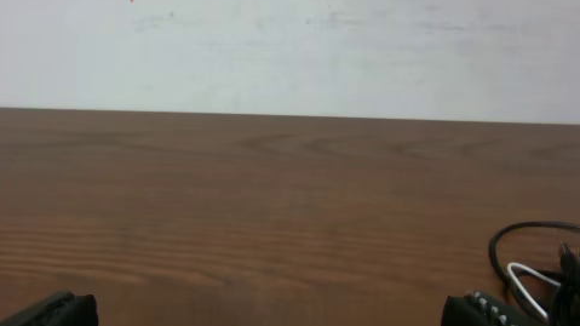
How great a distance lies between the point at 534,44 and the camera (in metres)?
0.583

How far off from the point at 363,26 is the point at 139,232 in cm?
40.8

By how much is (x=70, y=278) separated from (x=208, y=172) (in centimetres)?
19.2

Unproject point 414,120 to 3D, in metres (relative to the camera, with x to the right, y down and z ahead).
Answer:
(0.193, -0.066, 0.623)

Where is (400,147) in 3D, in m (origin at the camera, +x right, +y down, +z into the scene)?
(0.148, -0.021, 0.541)

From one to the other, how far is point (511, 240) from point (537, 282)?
5.3cm

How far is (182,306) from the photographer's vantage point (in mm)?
295

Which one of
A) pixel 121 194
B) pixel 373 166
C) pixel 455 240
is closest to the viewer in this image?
pixel 455 240

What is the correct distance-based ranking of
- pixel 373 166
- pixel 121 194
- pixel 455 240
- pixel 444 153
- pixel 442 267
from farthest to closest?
pixel 444 153 → pixel 373 166 → pixel 121 194 → pixel 455 240 → pixel 442 267

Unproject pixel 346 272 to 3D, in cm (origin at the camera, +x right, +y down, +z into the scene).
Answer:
(4.8, 9.3, 33.5)

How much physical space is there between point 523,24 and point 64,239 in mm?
636

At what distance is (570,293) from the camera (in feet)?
0.975

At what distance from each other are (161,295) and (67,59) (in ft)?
1.444

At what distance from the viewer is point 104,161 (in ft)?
1.561

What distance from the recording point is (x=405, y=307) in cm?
30.6

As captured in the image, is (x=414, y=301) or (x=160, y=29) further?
(x=160, y=29)

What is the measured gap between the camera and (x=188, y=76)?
1.944 feet

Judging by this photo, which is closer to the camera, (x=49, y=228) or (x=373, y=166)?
(x=49, y=228)

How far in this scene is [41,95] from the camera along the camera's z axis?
1.965 ft

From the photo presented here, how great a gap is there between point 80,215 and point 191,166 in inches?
5.38

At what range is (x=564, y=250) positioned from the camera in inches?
12.50

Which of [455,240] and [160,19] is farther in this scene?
[160,19]

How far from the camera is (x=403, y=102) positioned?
622mm
